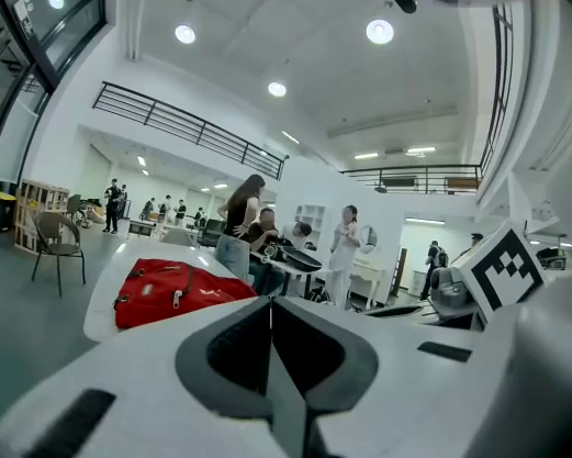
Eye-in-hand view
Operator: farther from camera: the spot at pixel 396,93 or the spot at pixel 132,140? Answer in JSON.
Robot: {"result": "spot at pixel 396,93"}
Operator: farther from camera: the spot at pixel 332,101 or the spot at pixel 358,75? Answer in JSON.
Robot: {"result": "spot at pixel 332,101"}
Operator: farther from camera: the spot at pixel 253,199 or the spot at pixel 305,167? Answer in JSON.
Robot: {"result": "spot at pixel 305,167"}
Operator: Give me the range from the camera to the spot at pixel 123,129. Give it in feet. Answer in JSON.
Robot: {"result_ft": 7.9}
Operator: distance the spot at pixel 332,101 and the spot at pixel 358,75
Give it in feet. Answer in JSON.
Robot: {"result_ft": 4.4}
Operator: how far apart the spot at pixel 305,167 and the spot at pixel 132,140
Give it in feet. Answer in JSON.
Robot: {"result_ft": 15.6}
